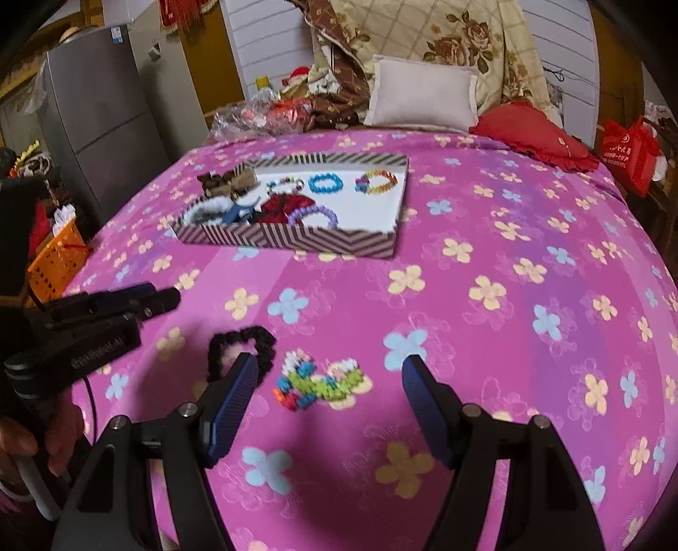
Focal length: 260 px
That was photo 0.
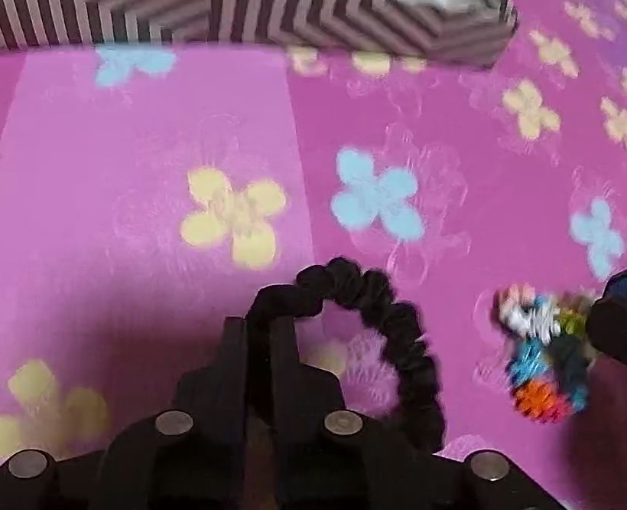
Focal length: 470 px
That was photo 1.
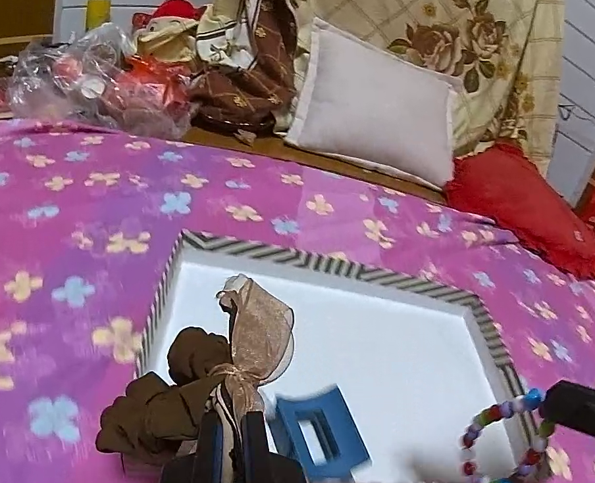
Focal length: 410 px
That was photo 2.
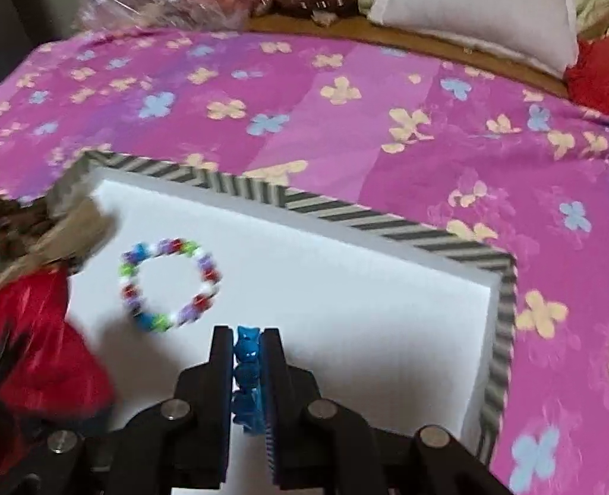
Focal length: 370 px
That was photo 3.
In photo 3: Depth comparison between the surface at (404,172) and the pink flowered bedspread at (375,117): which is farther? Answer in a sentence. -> For the surface at (404,172) versus the pink flowered bedspread at (375,117), the deeper object is the pink flowered bedspread at (375,117).
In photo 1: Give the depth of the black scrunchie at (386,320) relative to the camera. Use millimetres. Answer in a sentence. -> The camera sees the black scrunchie at (386,320) at a depth of 148 mm.
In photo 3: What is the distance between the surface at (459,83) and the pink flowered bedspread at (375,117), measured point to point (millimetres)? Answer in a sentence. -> Taking depth into account, the surface at (459,83) and the pink flowered bedspread at (375,117) are 139 mm apart.
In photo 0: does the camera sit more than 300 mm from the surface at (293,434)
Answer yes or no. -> no
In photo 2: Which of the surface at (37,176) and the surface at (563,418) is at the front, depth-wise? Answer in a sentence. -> From the camera's viewpoint, the closer of the surface at (37,176) and the surface at (563,418) is the surface at (563,418).
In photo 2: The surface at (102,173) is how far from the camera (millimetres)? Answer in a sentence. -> From where the picture was taken, the surface at (102,173) is about 515 mm away.
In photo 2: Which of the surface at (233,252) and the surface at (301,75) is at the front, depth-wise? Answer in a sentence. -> Of the surface at (233,252) and the surface at (301,75), the lower depth value goes to the surface at (233,252).
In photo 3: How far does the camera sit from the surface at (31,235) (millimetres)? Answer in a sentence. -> The depth of the surface at (31,235) is 200 mm.
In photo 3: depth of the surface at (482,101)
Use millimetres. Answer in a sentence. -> Along the camera's viewing axis, the surface at (482,101) is 338 mm out.
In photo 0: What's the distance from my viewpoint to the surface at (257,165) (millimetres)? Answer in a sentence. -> The surface at (257,165) appears at a camera distance of 471 mm.
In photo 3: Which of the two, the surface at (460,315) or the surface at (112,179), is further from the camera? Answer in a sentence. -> Of the surface at (460,315) and the surface at (112,179), the one farther from the camera is the surface at (112,179).
